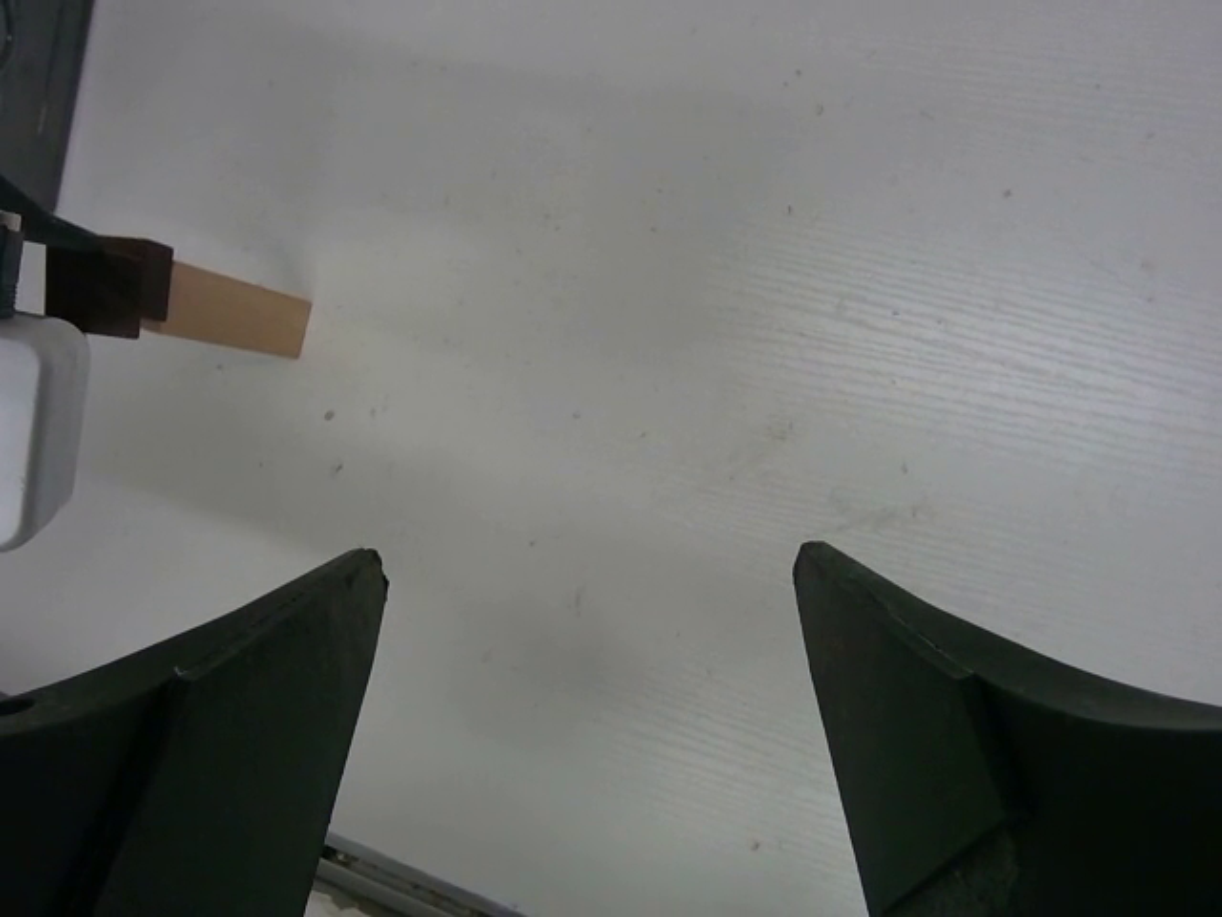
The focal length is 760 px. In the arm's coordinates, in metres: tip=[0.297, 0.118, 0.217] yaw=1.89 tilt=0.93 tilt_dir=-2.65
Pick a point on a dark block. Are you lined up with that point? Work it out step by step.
Dark block: at (107, 283)
Where the gripper would land if lowered straight down: (705, 523)
Error right in the image ≈ -0.200 m
Error up in the image ≈ 0.092 m
Image right, in the arm's axes = (cos(yaw), sin(yaw)) = (cos(1.89), sin(1.89)) = (-0.314, 0.949)
Image up, in the arm's axes = (-sin(yaw), cos(yaw)) = (-0.949, -0.314)
Move = error right * image right + error up * image up = -0.200 * (-0.314, 0.949) + 0.092 * (-0.949, -0.314) = (-0.025, -0.219) m
New position = tip + move = (0.297, 0.118) + (-0.025, -0.219) = (0.272, -0.101) m
Distance to move = sqrt((-0.025)^2 + (-0.219)^2) = 0.220 m
Lined up (within 0.02 m)? 0.220 >= 0.02, so no
